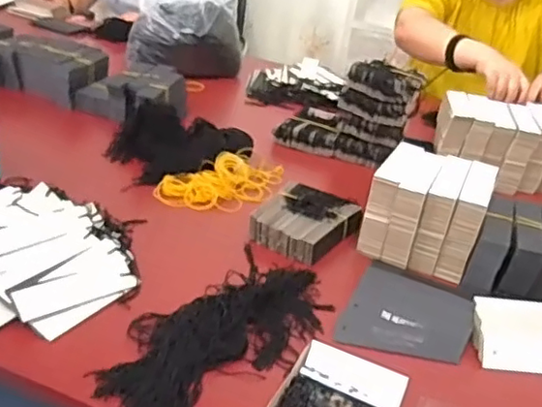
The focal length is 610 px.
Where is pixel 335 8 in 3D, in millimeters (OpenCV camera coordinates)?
(206, -629, 2036)

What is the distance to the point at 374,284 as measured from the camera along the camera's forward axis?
69.8 cm

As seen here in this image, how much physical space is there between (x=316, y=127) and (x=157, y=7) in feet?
1.49

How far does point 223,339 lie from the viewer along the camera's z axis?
1.925 feet

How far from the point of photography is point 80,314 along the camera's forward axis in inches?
23.77

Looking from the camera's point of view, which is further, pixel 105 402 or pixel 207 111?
pixel 207 111

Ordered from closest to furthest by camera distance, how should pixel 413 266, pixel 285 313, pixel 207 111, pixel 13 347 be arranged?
pixel 13 347, pixel 285 313, pixel 413 266, pixel 207 111

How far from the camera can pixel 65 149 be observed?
1.09m

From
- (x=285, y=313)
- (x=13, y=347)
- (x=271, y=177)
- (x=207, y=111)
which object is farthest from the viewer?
(x=207, y=111)

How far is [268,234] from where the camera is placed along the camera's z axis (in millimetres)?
754

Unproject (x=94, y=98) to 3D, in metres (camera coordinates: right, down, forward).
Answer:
(-0.303, -0.177, 1.043)

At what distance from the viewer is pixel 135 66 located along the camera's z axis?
4.185ft

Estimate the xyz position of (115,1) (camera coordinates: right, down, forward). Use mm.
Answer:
(-458, -587, 1813)

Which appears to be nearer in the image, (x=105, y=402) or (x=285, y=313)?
(x=105, y=402)

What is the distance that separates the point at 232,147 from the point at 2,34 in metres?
0.55

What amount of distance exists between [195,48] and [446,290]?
76.6cm

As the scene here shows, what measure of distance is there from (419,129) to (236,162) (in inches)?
17.81

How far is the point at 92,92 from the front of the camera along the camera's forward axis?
106.2cm

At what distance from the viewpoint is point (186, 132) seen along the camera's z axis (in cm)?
91.4

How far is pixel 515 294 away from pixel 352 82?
0.43 metres

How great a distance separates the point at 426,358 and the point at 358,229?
0.23 m

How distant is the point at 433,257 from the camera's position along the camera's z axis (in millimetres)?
743

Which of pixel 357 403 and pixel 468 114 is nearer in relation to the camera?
pixel 357 403
